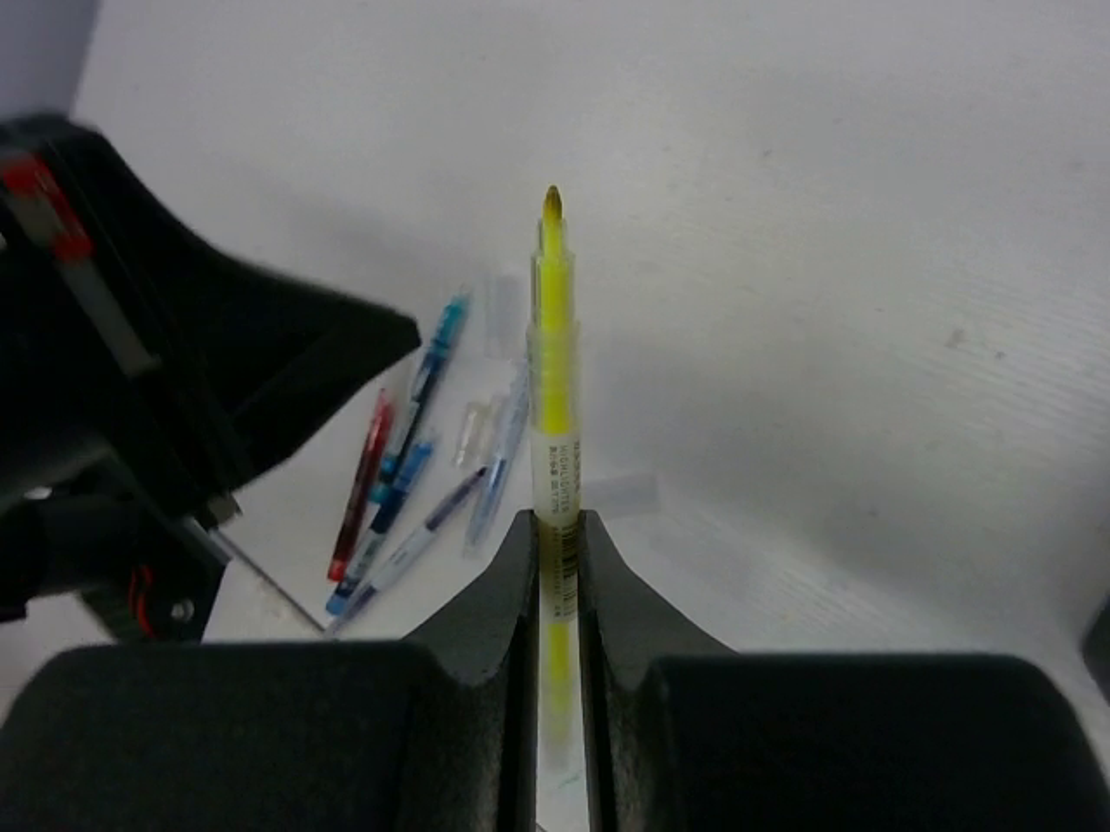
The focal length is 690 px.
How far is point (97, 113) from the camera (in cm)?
51.1
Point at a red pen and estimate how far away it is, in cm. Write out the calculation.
Location: (384, 411)
Edges: (336, 579), (389, 394)
Span in the image = sqrt((389 - 336)^2 + (579 - 394)^2) = 192 px
Actual span ≈ 10.6 cm
Depth = focal length * actual span / span in the image = 690 * 10.6 / 192 = 38.1 cm
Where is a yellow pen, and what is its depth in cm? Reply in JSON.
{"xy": [552, 333], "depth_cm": 14.2}
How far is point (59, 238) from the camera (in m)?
0.138
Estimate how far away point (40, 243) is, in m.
0.134
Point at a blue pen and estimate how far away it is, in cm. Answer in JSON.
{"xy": [418, 458], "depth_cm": 34.5}
